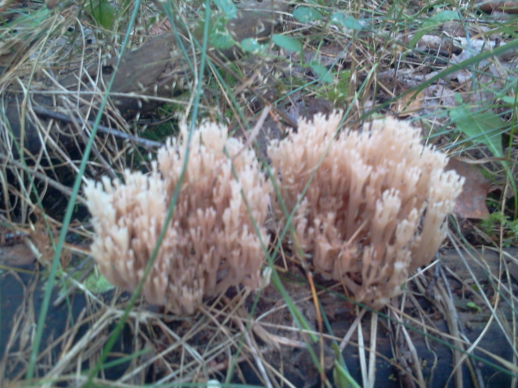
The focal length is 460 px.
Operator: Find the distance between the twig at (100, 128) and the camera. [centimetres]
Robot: 23.1 centimetres, roughly.
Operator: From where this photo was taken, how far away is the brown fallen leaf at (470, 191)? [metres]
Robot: 0.240 metres or so.
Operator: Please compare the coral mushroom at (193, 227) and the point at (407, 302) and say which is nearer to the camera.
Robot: That's the coral mushroom at (193, 227).
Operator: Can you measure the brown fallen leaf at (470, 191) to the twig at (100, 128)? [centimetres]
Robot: Just about 19.4 centimetres.
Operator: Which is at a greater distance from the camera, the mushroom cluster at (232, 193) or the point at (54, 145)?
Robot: The point at (54, 145) is further away.
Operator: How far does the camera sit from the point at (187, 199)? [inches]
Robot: The point at (187, 199) sits about 6.6 inches away.
